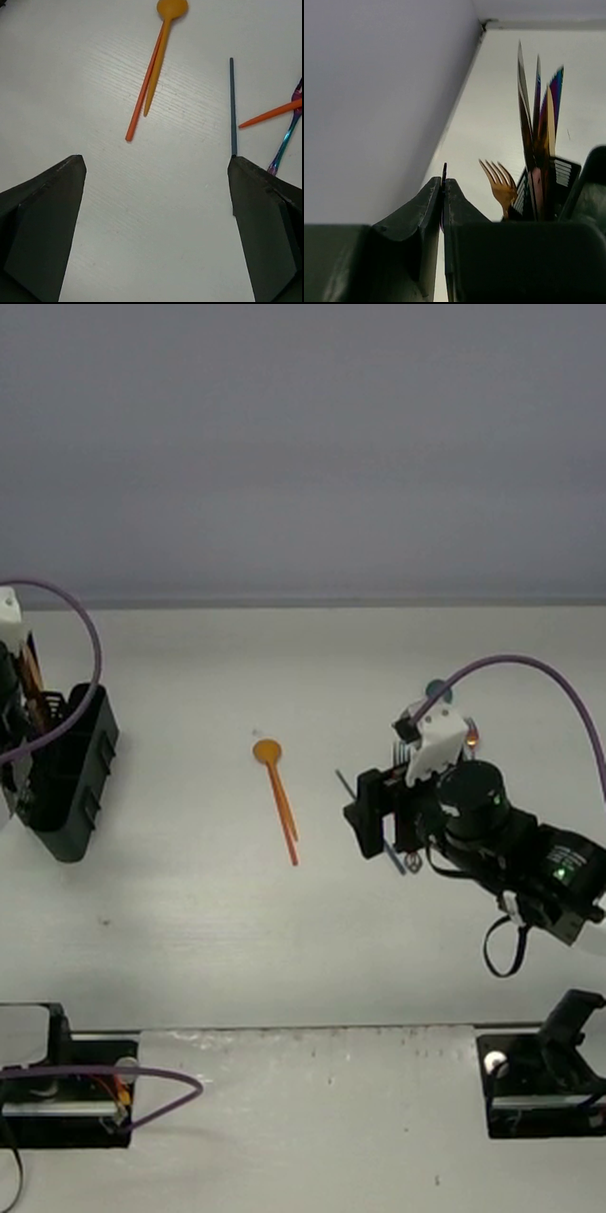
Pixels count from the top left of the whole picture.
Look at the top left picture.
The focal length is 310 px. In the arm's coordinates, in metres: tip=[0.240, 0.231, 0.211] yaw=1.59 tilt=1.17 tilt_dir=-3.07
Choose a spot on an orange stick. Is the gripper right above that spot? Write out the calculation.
Orange stick: at (141, 100)
Where the gripper would land: (184, 194)
Gap right in the image: about -0.049 m
Gap up in the image: about 0.113 m
Image right, in the arm's axes = (cos(yaw), sin(yaw)) = (cos(1.59), sin(1.59)) = (-0.019, 1.000)
Image up, in the arm's axes = (-sin(yaw), cos(yaw)) = (-1.000, -0.019)
Move = gap right * image right + gap up * image up = -0.049 * (-0.019, 1.000) + 0.113 * (-1.000, -0.019) = (-0.112, -0.051) m
New position = tip + move = (0.240, 0.231) + (-0.112, -0.051) = (0.128, 0.180) m
Distance to move = sqrt((-0.112)^2 + (-0.051)^2) = 0.123 m
Lined up (within 0.02 m)? 0.123 >= 0.02, so no
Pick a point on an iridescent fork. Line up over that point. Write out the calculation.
Iridescent fork: at (300, 111)
Where the gripper would land: (184, 194)
Gap right in the image: about 0.134 m
Gap up in the image: about 0.088 m
Image right, in the arm's axes = (cos(yaw), sin(yaw)) = (cos(1.59), sin(1.59)) = (-0.019, 1.000)
Image up, in the arm's axes = (-sin(yaw), cos(yaw)) = (-1.000, -0.019)
Move = gap right * image right + gap up * image up = 0.134 * (-0.019, 1.000) + 0.088 * (-1.000, -0.019) = (-0.091, 0.132) m
New position = tip + move = (0.240, 0.231) + (-0.091, 0.132) = (0.149, 0.363) m
Distance to move = sqrt((-0.091)^2 + 0.132^2) = 0.160 m
Lined up before moving (within 0.02 m)? 0.160 >= 0.02, so no
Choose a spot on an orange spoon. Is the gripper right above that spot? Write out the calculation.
Orange spoon: at (171, 7)
Where the gripper would land: (184, 194)
Gap right in the image: about -0.009 m
Gap up in the image: about 0.239 m
Image right, in the arm's axes = (cos(yaw), sin(yaw)) = (cos(1.59), sin(1.59)) = (-0.019, 1.000)
Image up, in the arm's axes = (-sin(yaw), cos(yaw)) = (-1.000, -0.019)
Move = gap right * image right + gap up * image up = -0.009 * (-0.019, 1.000) + 0.239 * (-1.000, -0.019) = (-0.239, -0.014) m
New position = tip + move = (0.240, 0.231) + (-0.239, -0.014) = (0.001, 0.217) m
Distance to move = sqrt((-0.239)^2 + (-0.014)^2) = 0.239 m
Lined up (within 0.02 m)? 0.239 >= 0.02, so no
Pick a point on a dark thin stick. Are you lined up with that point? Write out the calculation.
Dark thin stick: at (232, 103)
Where the gripper would land: (184, 194)
Gap right in the image: about 0.059 m
Gap up in the image: about 0.102 m
Image right, in the arm's axes = (cos(yaw), sin(yaw)) = (cos(1.59), sin(1.59)) = (-0.019, 1.000)
Image up, in the arm's axes = (-sin(yaw), cos(yaw)) = (-1.000, -0.019)
Move = gap right * image right + gap up * image up = 0.059 * (-0.019, 1.000) + 0.102 * (-1.000, -0.019) = (-0.103, 0.057) m
New position = tip + move = (0.240, 0.231) + (-0.103, 0.057) = (0.137, 0.288) m
Distance to move = sqrt((-0.103)^2 + 0.057^2) = 0.118 m
Lined up (within 0.02 m)? 0.118 >= 0.02, so no
